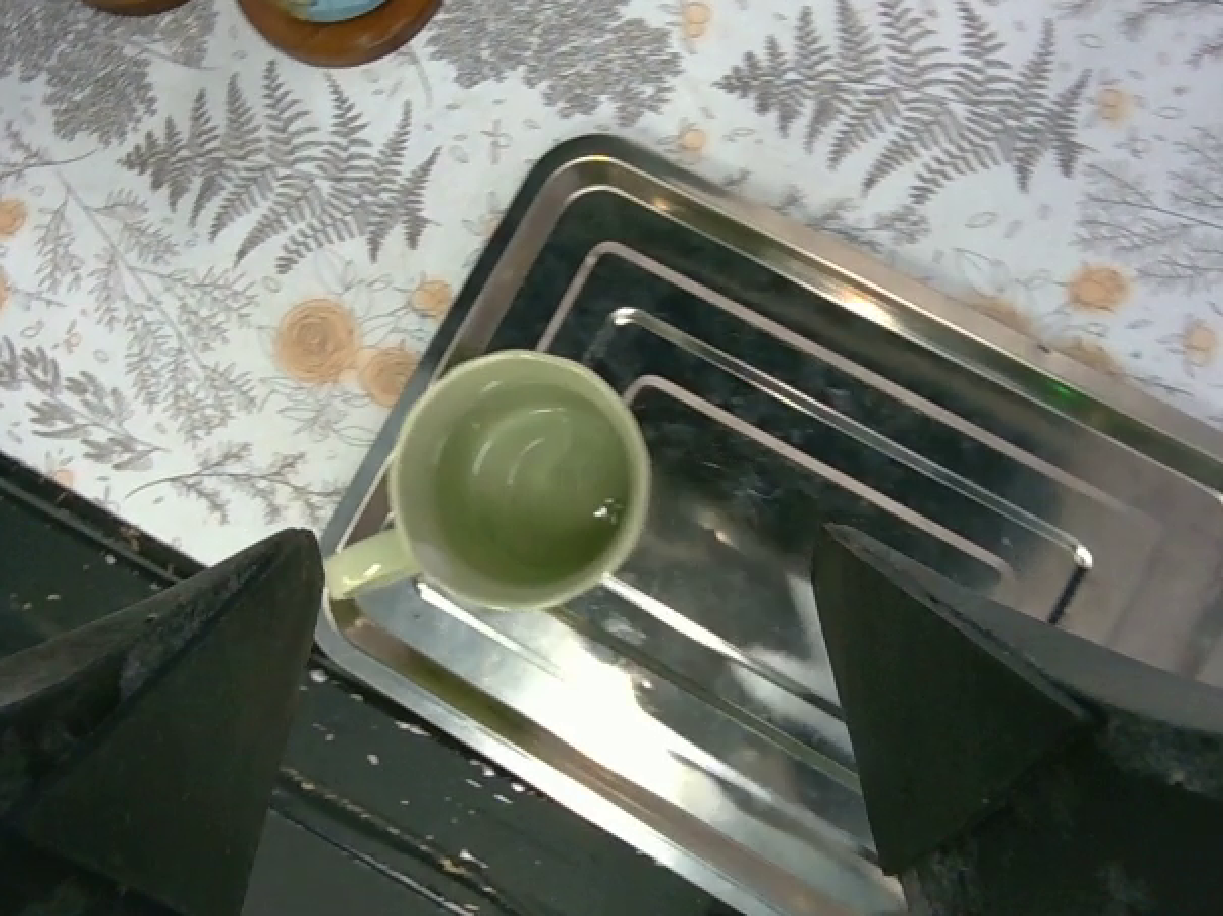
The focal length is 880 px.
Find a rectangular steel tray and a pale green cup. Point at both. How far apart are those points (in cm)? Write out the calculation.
Rectangular steel tray: pixel (836, 400), depth: about 37.0 cm
Pale green cup: pixel (515, 481), depth: about 38.0 cm
Offset in the image plane: about 14.1 cm
Depth offset = 38.0 - 37.0 = 1.0 cm
Total distance = sqrt(offset in the image plane^2 + depth offset^2) = sqrt(14.1^2 + 1.0^2) = 14.1 cm
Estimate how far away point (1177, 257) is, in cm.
36.1
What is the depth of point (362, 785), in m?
0.38
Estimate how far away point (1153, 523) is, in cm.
35.0
